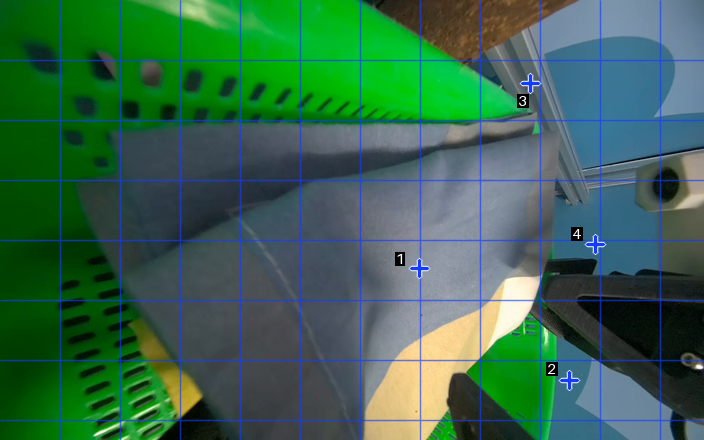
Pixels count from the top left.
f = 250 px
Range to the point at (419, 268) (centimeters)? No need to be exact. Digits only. 11
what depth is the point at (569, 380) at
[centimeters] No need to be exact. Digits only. 53
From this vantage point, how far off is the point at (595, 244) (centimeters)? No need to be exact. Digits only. 55
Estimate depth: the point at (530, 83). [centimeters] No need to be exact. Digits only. 29
